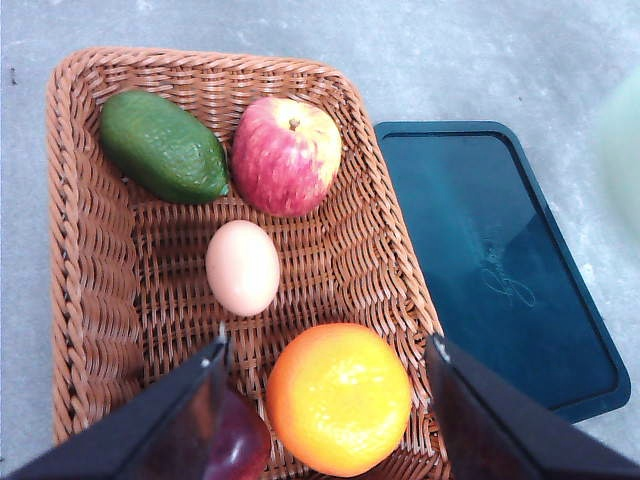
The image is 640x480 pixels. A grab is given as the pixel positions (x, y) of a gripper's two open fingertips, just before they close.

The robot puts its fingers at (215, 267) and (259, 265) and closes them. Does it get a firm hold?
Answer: No

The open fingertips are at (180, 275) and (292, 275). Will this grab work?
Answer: Yes

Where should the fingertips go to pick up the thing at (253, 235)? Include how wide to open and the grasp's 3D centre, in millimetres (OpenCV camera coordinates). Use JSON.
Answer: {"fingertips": [[184, 279], [287, 275]], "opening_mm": 65, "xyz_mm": [-60, 24, 288]}

